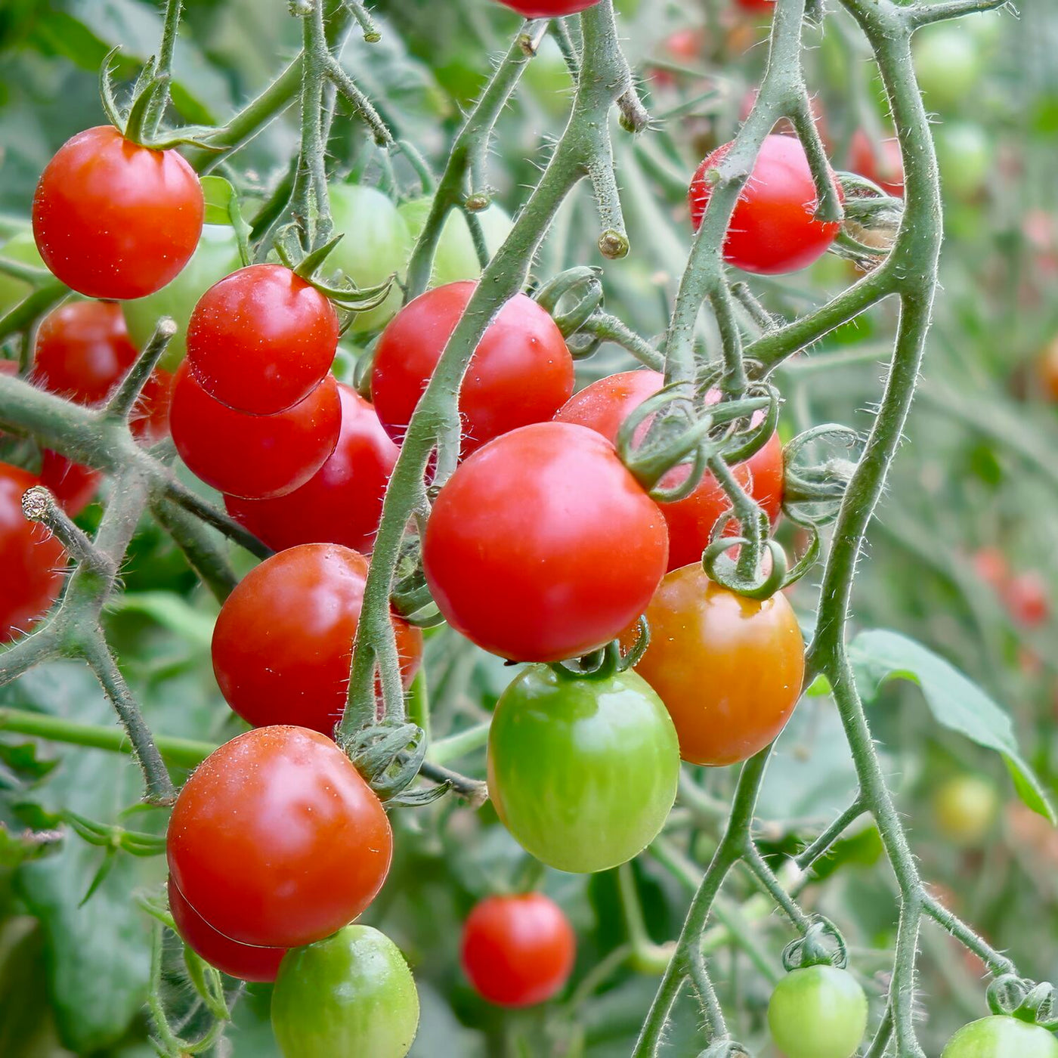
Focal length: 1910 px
Is the distance from the camera to point column 310, row 619 greater than the distance to the red tomato at pixel column 542, row 545? Return a boolean.
true
Find the depth of the red tomato with green top at pixel column 116, row 214.
The red tomato with green top at pixel column 116, row 214 sits about 28.3 cm away.
Depth to the green tomato at pixel column 582, row 766, please.
25.1 cm from the camera.
Tell me how far into the scene point column 722, row 675 sits, measured from the camera.
I'd say 26.1 cm.
Could you work out the distance between the red tomato with green top at pixel column 116, row 214 and the red tomato at pixel column 542, row 545?
Best guess: 9.5 cm.
Would you say point column 527, row 551 lies more than 50 cm from where the camera is? Return a boolean.
false
